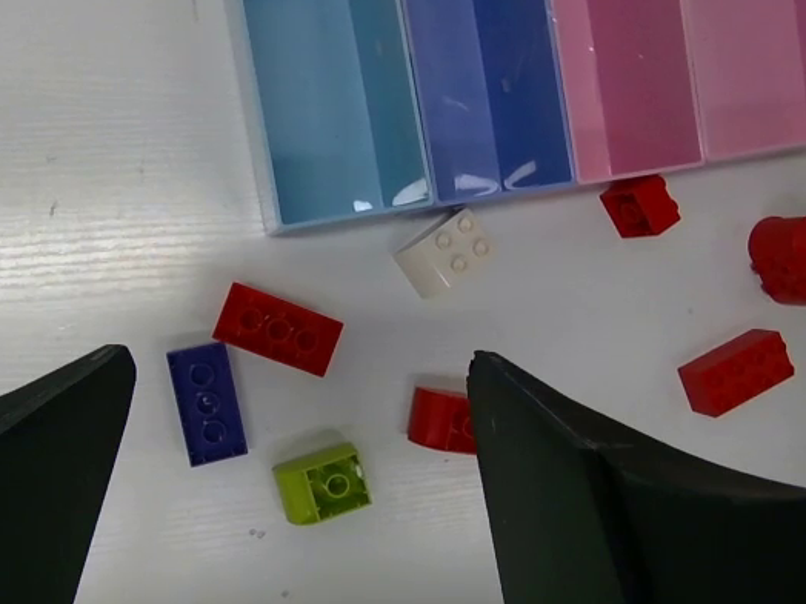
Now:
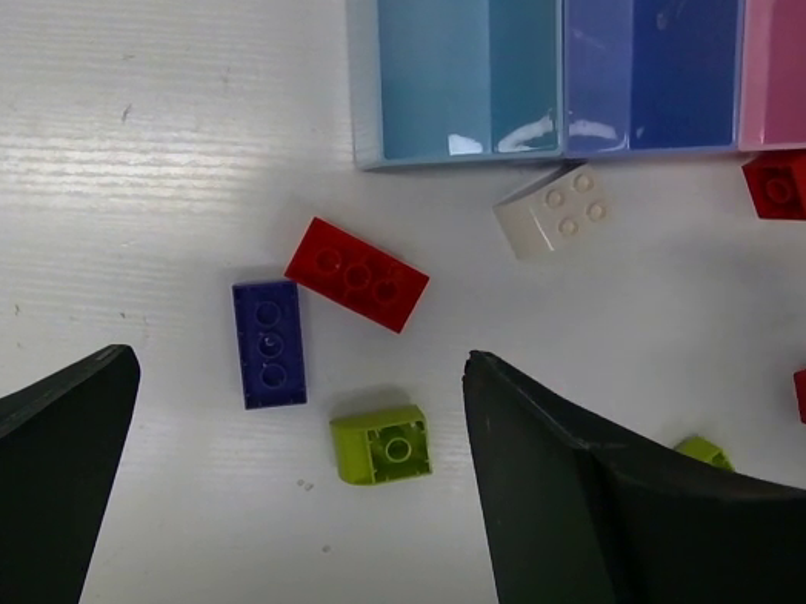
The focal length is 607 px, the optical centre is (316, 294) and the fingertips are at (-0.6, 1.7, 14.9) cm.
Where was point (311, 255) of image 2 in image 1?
[235, 316]
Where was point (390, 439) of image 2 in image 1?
[329, 477]
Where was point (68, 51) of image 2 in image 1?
out of view
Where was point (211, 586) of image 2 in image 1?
out of view
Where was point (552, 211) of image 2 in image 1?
[443, 252]
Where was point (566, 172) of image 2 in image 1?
[451, 217]
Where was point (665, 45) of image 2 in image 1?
[512, 104]
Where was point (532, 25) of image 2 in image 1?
[398, 100]
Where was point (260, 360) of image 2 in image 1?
[200, 418]
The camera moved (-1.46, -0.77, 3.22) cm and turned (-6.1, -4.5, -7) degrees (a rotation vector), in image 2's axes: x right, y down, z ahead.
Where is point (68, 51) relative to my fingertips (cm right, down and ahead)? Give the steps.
Match in image 1: out of view, so can't triangulate
Estimated depth: about 28.0 cm
Right of the camera: about -11.6 cm
Down from the camera: about -11.4 cm
Offset = (right, down, depth) - fingertips = (-11.6, -11.4, 28.0) - (-0.6, 1.7, 14.9) = (-11.0, -13.1, 13.1) cm
Between the fingers? no
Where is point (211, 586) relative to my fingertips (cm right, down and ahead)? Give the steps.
Match in image 1: out of view, so can't triangulate
Estimated depth: about 33.0 cm
Right of the camera: about -5.8 cm
Down from the camera: about 16.0 cm
Offset = (right, down, depth) - fingertips = (-5.8, 16.0, 33.0) - (-0.6, 1.7, 14.9) = (-5.2, 14.3, 18.1) cm
Between the fingers? no
